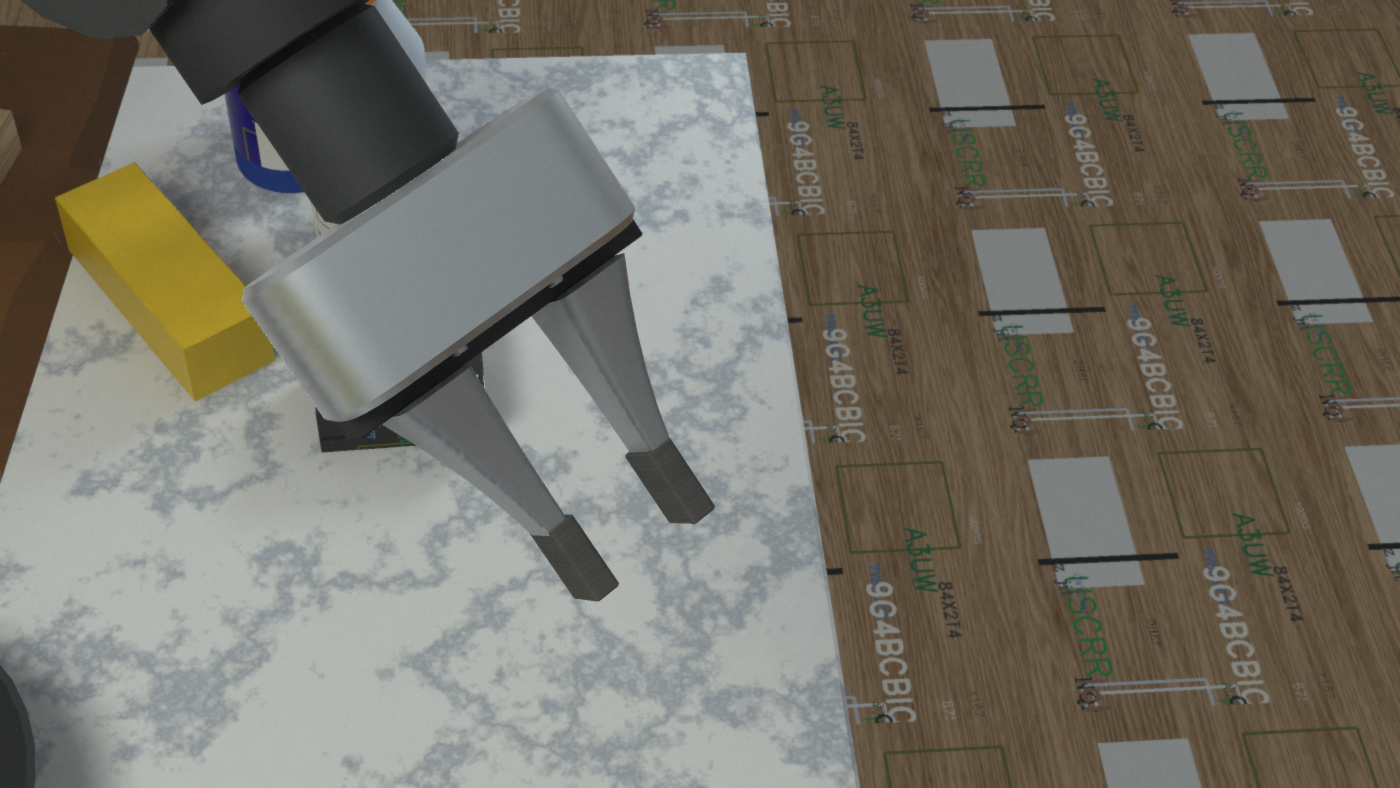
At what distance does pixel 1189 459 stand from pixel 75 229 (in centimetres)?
124.6

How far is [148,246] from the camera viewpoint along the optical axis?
0.904m

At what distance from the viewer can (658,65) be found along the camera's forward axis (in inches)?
41.54

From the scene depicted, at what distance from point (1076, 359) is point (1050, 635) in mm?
332

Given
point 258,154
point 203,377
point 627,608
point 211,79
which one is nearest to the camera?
point 211,79

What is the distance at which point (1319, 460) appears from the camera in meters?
1.916

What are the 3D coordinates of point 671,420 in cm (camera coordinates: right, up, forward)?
(-1.3, -1.2, 89.7)

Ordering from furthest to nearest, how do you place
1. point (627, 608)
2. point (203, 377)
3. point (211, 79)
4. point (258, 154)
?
point (258, 154), point (203, 377), point (627, 608), point (211, 79)

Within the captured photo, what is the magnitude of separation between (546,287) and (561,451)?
0.316 metres

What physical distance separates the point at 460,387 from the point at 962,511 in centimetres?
134.8

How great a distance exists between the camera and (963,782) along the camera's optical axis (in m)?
1.672

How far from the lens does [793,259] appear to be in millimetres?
2063

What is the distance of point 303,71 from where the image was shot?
0.534 meters

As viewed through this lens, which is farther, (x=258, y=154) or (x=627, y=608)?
(x=258, y=154)

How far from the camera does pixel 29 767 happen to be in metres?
0.715

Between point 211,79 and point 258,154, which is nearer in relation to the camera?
point 211,79

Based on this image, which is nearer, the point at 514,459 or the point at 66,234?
the point at 514,459

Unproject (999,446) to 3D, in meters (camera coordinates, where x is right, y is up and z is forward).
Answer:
(0.282, -0.049, 1.911)

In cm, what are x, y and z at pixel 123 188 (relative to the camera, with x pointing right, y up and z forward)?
(-26.3, 9.4, 92.8)

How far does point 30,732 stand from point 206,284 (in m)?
0.238

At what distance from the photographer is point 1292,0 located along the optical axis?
2.377 metres

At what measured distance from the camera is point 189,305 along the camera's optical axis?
88.2 cm

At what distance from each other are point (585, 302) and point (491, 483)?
0.057 meters
